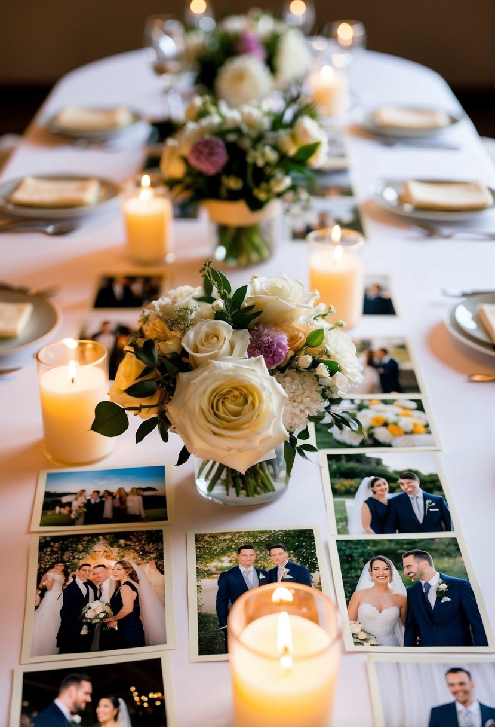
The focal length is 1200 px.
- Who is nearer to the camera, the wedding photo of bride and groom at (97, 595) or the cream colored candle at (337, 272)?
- the wedding photo of bride and groom
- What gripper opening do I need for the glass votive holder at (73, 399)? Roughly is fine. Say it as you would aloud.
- fifty-five millimetres
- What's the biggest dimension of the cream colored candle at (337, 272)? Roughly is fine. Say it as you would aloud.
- ninety-eight millimetres
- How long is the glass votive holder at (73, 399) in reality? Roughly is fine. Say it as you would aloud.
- one hundred four millimetres
